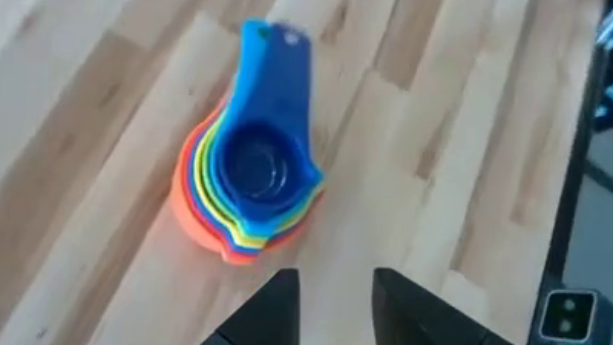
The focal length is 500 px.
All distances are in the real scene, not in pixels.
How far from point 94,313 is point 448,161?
0.987 feet

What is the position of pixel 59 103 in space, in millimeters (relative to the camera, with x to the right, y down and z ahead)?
(-157, -44, 313)

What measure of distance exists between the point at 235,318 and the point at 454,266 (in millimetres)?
357

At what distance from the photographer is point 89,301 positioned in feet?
0.95

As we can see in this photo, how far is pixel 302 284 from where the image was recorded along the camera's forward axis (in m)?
0.35

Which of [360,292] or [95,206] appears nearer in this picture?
[95,206]

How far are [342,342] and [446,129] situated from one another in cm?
20.6

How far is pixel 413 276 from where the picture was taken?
0.39 metres

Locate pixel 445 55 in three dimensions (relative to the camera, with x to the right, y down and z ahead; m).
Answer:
(0.125, -0.105, 0.461)

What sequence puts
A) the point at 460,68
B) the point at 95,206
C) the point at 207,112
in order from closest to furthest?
the point at 95,206 < the point at 207,112 < the point at 460,68

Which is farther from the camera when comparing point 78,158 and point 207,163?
point 78,158

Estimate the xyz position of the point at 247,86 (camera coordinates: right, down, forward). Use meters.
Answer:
(-0.035, -0.049, 0.292)

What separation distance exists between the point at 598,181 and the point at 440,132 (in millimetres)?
1746

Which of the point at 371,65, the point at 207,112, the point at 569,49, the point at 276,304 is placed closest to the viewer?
the point at 276,304

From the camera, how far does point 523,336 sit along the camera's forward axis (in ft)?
1.36

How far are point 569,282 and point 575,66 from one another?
0.23 metres

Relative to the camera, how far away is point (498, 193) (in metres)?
0.45

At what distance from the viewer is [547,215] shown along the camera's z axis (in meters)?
0.46

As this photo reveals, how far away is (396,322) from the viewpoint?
3.33 inches

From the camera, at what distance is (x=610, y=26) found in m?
0.56

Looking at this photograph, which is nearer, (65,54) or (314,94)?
(65,54)

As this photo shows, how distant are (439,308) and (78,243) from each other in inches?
10.52

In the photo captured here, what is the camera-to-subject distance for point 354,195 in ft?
1.26
